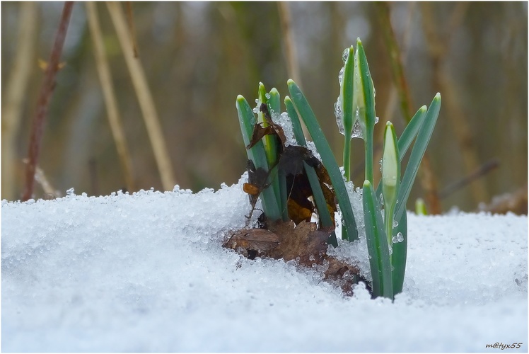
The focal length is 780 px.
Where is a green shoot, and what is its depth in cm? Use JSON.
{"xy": [325, 158], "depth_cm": 30.2}
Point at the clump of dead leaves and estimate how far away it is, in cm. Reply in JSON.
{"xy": [299, 213], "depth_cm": 32.3}
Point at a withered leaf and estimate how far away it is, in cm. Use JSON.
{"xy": [300, 242], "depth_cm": 31.2}
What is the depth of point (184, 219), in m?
0.32
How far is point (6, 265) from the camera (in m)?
0.30
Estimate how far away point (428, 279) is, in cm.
32.3
